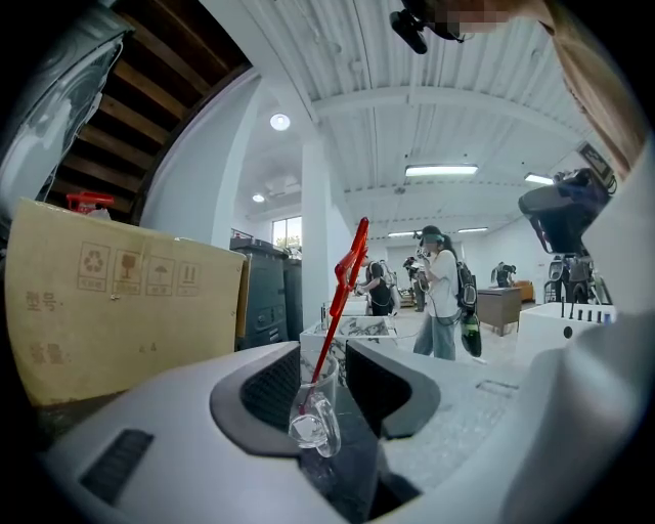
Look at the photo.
Which sits in front relative to the camera, the spot at [206, 252] or the spot at [337, 144]? -> The spot at [206, 252]
Tell me how far into the scene the spot at [315, 140] sits, measured from the camera. Give it in inches. -> Around 58.8 in
Give me the range from the camera to the spot at [373, 186]. Give it in inches. -> Around 110.6 in
How far is the spot at [197, 226] from me, looking through this camera in inches? -> Around 22.6 in
What's the distance to the spot at [357, 335] from the camera position in inches? -> Around 40.7 in
Say how far the spot at [373, 186] is from the spot at [337, 144]. Give it in inches. -> Around 49.1 in
Say the depth of the spot at [266, 320]. Give it in inches. -> Around 36.2 in
